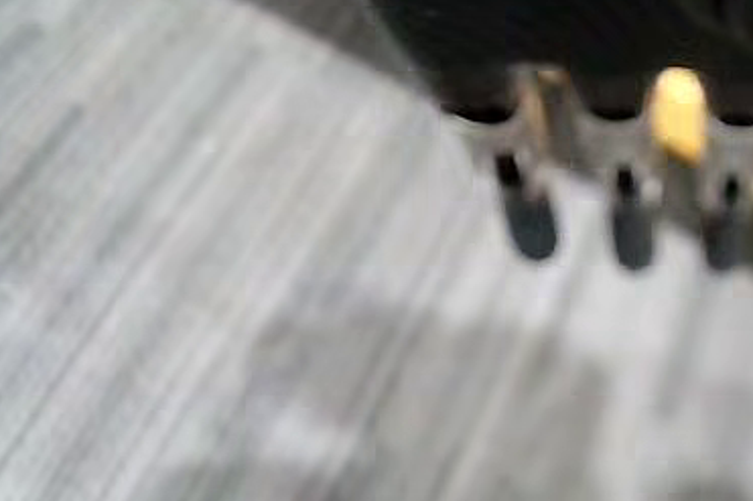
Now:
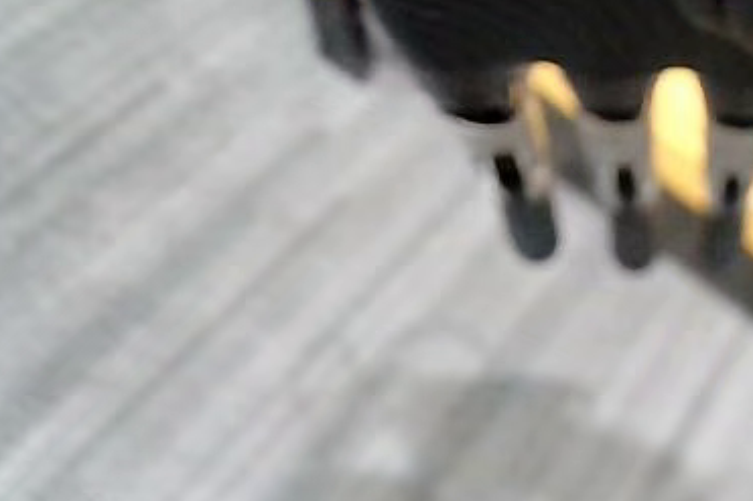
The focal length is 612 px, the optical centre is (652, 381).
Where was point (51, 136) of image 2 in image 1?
out of view
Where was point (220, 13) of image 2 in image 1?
out of view
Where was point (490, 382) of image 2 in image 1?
[313, 299]
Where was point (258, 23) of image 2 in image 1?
out of view
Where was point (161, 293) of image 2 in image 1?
out of view
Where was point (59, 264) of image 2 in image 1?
out of view
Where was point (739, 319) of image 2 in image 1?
[600, 193]
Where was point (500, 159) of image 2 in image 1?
on the gripper
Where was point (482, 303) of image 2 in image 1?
[285, 209]
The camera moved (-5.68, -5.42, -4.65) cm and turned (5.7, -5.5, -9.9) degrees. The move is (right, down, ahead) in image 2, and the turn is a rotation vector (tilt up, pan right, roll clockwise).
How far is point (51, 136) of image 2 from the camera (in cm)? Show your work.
In image 1: out of view, so can't triangulate
Estimated depth ≈ 48.4 cm
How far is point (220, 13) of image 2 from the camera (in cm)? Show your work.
In image 1: out of view, so can't triangulate
Estimated depth ≈ 55.4 cm
